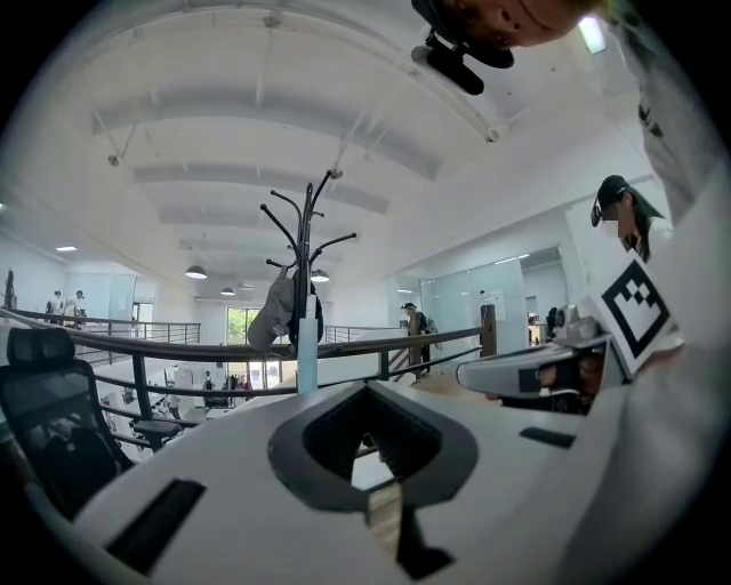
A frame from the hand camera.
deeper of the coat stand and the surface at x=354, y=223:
the surface at x=354, y=223
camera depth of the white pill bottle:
not in the image
